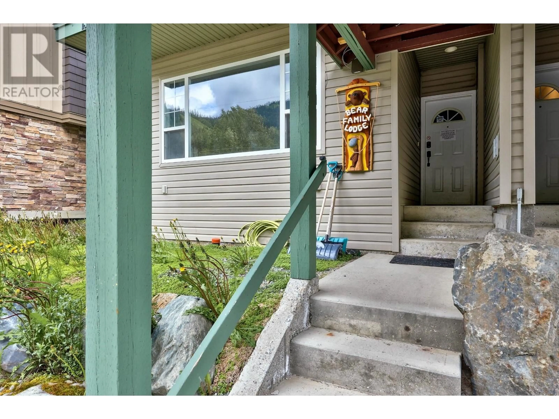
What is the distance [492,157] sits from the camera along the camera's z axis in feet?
12.0

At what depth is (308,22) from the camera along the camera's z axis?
4.53 ft

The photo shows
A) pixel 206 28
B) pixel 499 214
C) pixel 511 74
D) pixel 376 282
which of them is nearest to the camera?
pixel 376 282

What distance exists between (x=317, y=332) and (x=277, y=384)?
0.40 m

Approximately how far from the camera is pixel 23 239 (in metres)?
3.88

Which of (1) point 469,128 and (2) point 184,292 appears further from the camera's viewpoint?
(1) point 469,128

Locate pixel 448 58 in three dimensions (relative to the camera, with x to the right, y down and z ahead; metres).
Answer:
(2.76, -2.48, 4.83)

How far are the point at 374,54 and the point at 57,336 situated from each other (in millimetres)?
4084

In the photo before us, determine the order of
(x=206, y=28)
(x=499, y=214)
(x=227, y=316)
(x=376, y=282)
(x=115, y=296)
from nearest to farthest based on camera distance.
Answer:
1. (x=115, y=296)
2. (x=227, y=316)
3. (x=376, y=282)
4. (x=499, y=214)
5. (x=206, y=28)

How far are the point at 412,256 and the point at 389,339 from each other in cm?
203

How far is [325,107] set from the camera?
3.99 metres

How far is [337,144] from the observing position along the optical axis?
13.0ft

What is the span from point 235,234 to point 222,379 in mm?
3189

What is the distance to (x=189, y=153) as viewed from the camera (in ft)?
16.7

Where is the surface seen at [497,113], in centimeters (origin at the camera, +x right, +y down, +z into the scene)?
(232, -102, 314)

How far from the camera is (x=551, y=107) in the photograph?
408cm

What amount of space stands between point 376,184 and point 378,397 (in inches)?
113

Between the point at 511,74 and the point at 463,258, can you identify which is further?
the point at 511,74

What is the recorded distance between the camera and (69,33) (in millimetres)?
3117

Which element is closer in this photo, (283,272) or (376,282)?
(376,282)

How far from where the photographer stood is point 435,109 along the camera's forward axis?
208 inches

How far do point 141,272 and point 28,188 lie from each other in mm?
6493

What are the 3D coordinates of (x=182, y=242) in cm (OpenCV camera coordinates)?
(-83, 28, 251)
